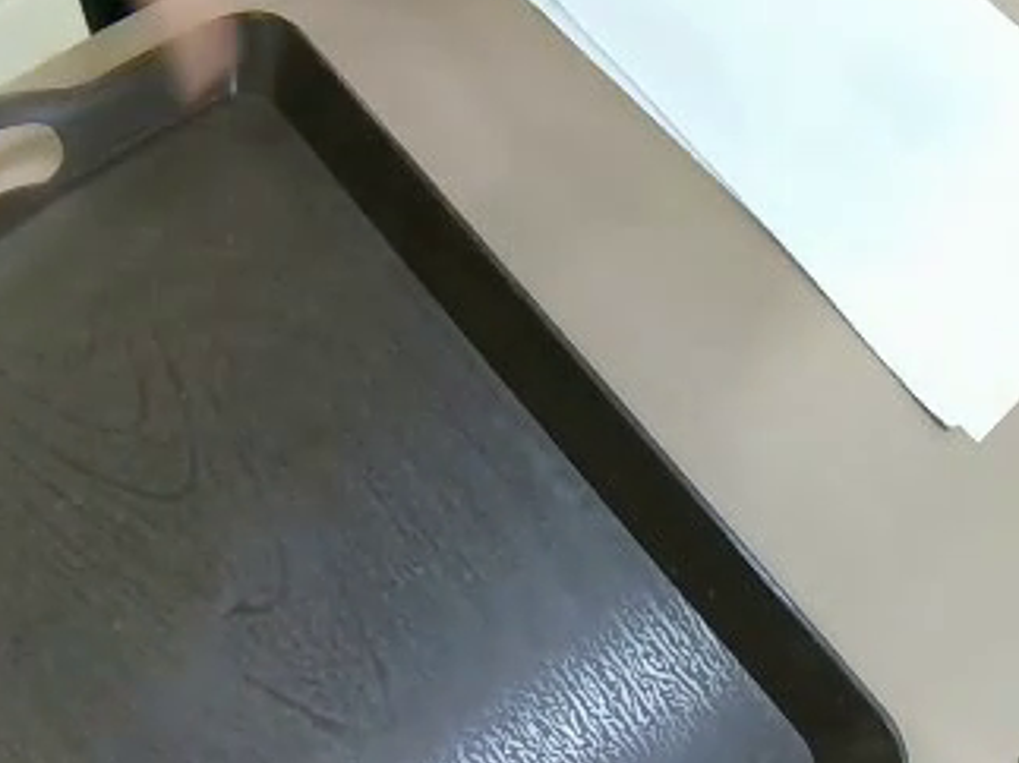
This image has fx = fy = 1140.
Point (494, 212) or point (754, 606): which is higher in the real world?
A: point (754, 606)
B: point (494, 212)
A

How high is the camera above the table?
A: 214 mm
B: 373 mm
B

